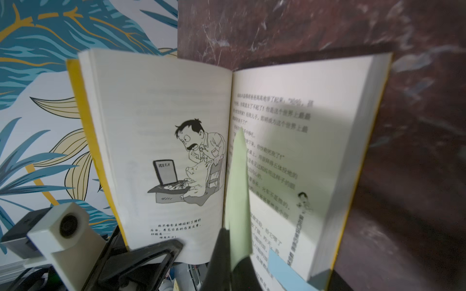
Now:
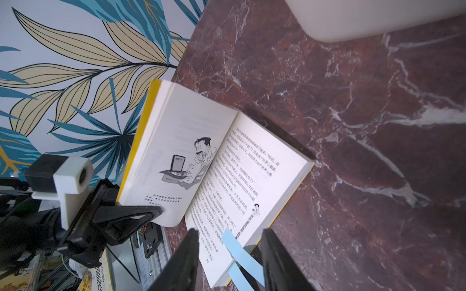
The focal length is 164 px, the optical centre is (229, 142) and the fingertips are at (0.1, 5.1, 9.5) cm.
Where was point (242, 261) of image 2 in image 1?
out of view
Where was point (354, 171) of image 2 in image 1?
out of view
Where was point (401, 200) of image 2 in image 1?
out of view
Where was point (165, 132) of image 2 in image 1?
[121, 131]
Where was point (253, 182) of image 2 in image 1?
[283, 157]
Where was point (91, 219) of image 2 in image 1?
[97, 278]
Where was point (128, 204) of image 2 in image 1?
[137, 246]
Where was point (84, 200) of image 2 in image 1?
[98, 254]
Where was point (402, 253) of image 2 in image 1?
out of view
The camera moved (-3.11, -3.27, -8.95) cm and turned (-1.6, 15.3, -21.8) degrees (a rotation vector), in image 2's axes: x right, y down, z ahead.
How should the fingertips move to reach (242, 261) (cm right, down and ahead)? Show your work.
In image 1: out of view, so can't triangulate
Depth by eye ≈ 21.0 cm
Right of the camera ≈ 1.7 cm
Down from the camera ≈ 14.2 cm
Offset = (right, down, depth) - fingertips = (1.7, 14.2, 21.0) - (0.1, 5.1, 9.5) = (1.6, 9.1, 11.5) cm
Between the fingers? no
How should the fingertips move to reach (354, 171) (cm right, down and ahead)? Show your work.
In image 1: out of view, so can't triangulate
Depth by eye ≈ 16.5 cm
Right of the camera ≈ 12.7 cm
Down from the camera ≈ 2.7 cm
Offset = (right, down, depth) - fingertips = (12.7, 2.7, 16.5) - (0.1, 5.1, 9.5) = (12.6, -2.4, 7.0) cm
Between the fingers? no
